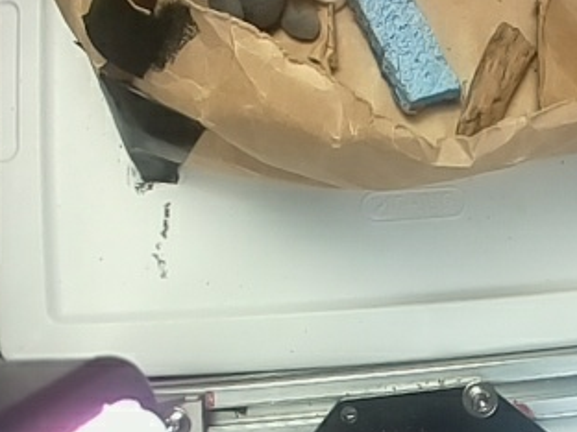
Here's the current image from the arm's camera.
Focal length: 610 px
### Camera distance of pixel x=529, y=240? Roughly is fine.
About 28 cm.

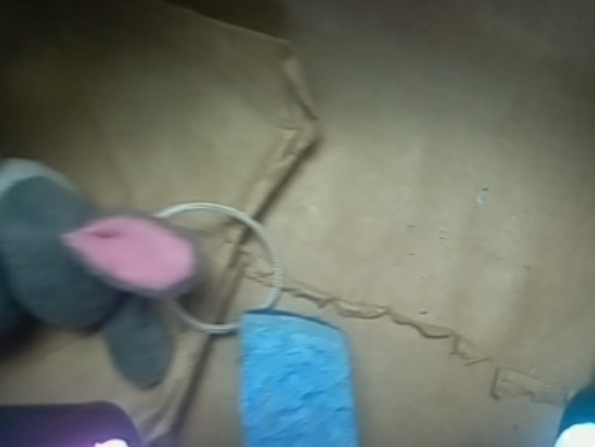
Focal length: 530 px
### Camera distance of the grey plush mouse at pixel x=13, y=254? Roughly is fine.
About 11 cm.

